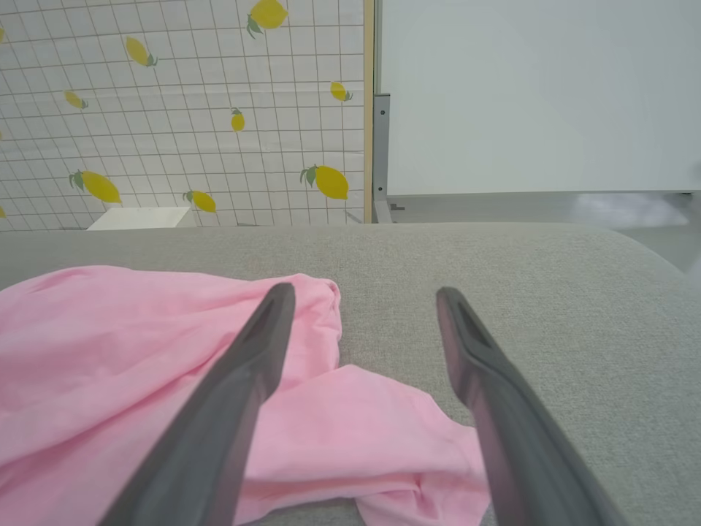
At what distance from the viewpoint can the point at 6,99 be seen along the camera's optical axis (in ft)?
2.533

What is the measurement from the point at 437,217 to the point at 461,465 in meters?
1.040

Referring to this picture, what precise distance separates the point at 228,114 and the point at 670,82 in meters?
1.130

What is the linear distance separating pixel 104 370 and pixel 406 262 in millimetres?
254

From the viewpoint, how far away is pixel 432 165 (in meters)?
1.049

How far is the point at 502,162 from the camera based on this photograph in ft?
3.424

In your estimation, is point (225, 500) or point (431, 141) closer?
point (225, 500)

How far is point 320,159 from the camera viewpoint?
858 mm

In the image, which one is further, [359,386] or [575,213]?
[575,213]

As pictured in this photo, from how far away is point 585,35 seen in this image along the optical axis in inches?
33.61

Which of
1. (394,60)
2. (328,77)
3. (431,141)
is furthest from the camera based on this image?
(431,141)

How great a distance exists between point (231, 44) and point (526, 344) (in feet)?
2.530

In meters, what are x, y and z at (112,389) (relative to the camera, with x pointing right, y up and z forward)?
(-0.133, -0.071, 0.201)

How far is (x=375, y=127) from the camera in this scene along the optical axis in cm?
96.4

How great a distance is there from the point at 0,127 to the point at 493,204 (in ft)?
4.320

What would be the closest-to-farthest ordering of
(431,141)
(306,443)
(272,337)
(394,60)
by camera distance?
(272,337), (306,443), (394,60), (431,141)

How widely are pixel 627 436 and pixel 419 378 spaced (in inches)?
4.93

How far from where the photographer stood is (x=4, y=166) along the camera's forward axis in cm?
86.5

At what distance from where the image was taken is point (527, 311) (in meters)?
0.295

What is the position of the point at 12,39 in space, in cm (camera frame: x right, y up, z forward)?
(-69.3, 45.8, 70.4)

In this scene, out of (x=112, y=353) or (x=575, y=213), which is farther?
(x=575, y=213)

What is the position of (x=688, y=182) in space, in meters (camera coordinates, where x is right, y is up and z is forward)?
(1.043, 0.249, 1.073)

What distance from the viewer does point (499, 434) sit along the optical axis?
6.6 cm
